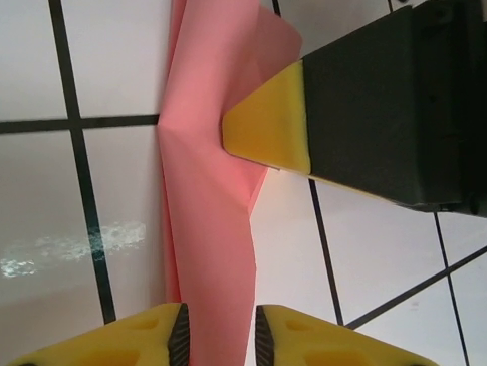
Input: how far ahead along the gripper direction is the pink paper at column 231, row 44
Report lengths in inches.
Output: 3.5in
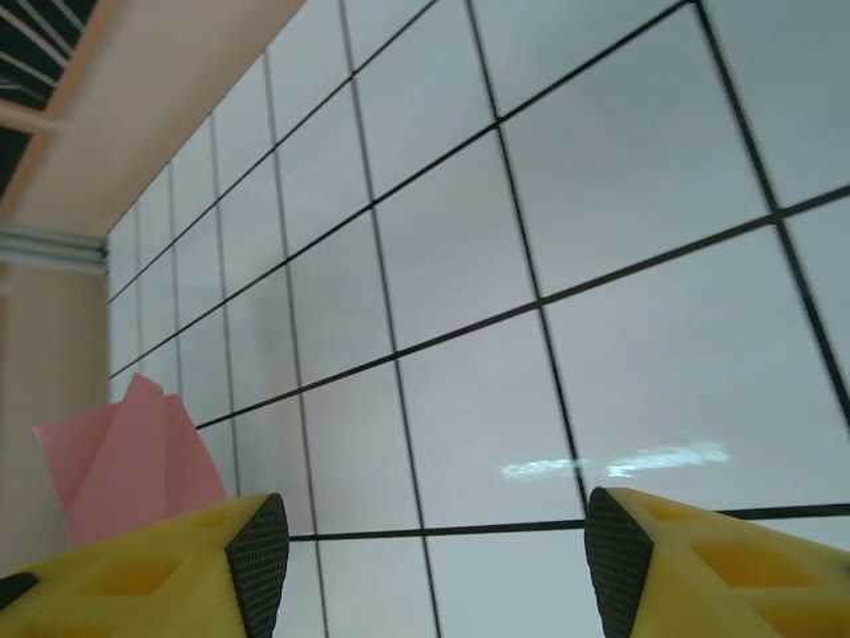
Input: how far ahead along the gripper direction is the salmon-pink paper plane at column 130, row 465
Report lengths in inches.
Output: 6.3in
